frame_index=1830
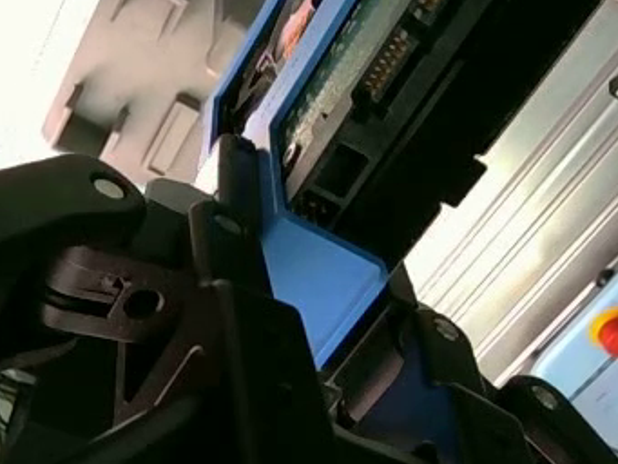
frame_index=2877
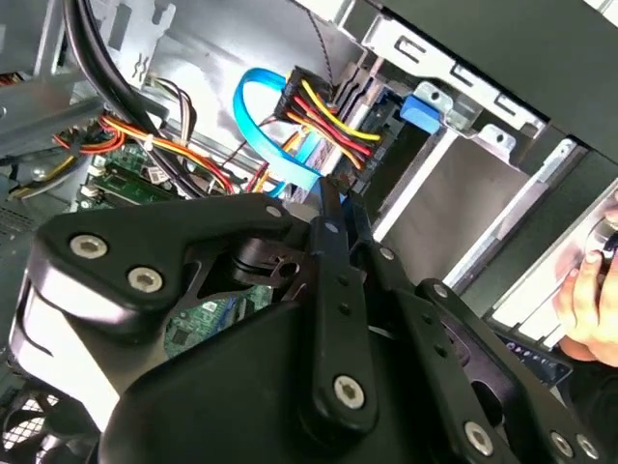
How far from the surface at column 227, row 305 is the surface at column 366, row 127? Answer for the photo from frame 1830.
0.054 m
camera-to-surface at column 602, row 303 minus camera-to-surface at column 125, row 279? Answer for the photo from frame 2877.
0.291 m
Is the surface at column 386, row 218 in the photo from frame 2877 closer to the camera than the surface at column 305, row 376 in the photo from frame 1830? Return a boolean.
false
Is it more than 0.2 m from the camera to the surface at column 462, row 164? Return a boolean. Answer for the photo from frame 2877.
true
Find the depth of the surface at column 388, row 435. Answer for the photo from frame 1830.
0.118 m
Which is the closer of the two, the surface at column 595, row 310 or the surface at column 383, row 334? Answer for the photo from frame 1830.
the surface at column 383, row 334
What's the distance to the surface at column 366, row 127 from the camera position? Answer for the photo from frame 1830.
0.134 m
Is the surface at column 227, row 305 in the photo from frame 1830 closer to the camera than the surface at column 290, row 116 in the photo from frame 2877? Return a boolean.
true
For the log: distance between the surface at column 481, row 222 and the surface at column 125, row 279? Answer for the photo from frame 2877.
0.200 m
